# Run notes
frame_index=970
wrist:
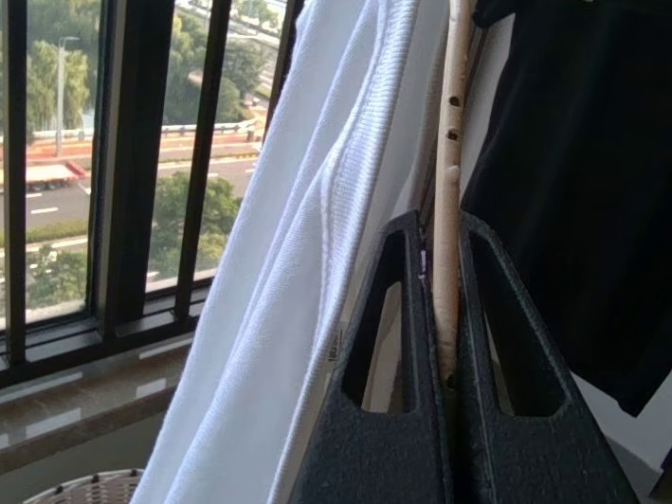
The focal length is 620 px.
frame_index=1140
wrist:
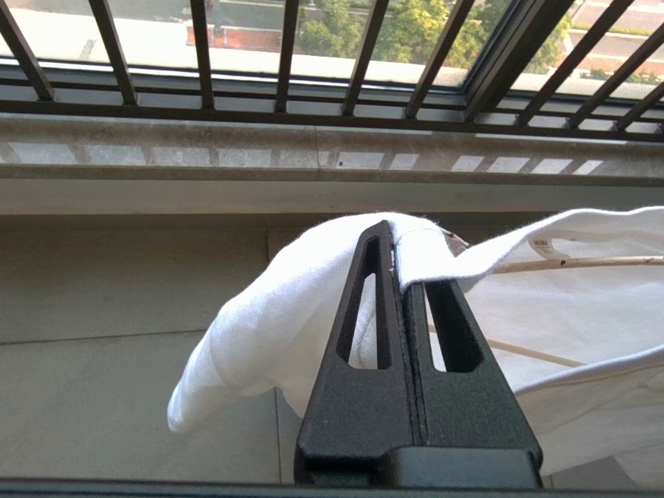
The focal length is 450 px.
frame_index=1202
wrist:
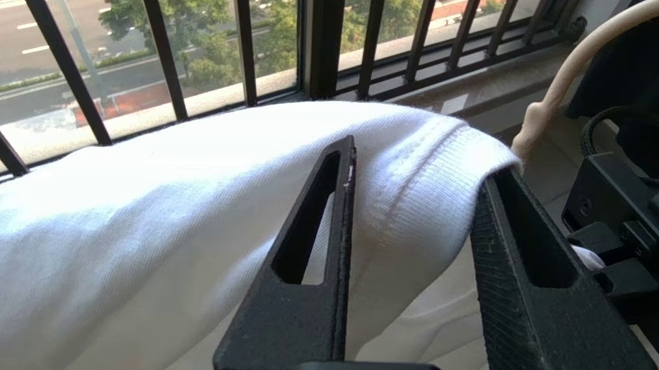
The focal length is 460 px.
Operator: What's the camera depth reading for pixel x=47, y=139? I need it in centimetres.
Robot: 87.9 centimetres
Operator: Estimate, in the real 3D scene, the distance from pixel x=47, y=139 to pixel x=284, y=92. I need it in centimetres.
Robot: 45.9 centimetres
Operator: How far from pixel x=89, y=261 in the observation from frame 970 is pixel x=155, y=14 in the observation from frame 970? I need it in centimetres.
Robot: 39.6 centimetres
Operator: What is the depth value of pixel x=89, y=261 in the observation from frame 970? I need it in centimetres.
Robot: 100.3 centimetres
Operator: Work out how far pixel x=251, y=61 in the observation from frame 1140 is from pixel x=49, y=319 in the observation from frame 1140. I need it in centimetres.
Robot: 70.9 centimetres
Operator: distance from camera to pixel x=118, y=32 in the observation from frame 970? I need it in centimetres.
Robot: 84.9 centimetres
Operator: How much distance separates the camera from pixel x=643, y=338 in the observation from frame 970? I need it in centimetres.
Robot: 78.2 centimetres
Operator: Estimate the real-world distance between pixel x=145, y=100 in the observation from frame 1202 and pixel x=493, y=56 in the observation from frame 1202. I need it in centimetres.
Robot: 84.0 centimetres
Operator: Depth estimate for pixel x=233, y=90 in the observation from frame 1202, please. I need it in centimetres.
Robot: 97.5 centimetres
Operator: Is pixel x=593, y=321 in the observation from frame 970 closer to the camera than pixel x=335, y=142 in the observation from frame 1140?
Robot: yes
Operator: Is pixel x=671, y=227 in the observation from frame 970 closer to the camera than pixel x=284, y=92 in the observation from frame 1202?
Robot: yes
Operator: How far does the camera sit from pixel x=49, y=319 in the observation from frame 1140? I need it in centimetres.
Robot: 100.9 centimetres
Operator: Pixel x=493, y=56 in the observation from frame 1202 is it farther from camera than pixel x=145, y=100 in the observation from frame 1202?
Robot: yes
